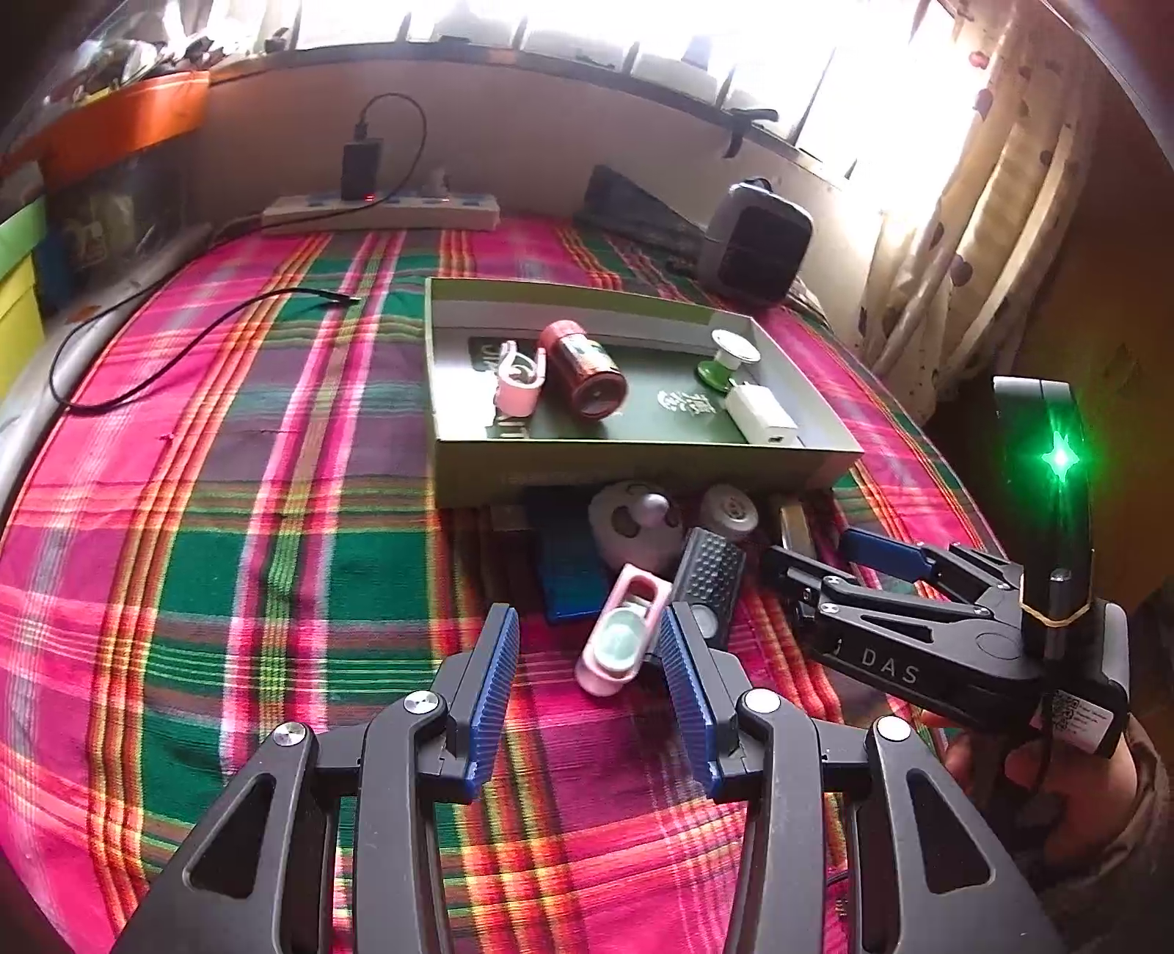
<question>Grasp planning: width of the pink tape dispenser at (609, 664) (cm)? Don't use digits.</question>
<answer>Two centimetres.</answer>
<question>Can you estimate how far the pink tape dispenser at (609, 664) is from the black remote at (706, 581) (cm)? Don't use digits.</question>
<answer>Five centimetres.</answer>
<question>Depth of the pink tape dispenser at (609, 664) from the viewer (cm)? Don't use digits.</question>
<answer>Thirteen centimetres.</answer>
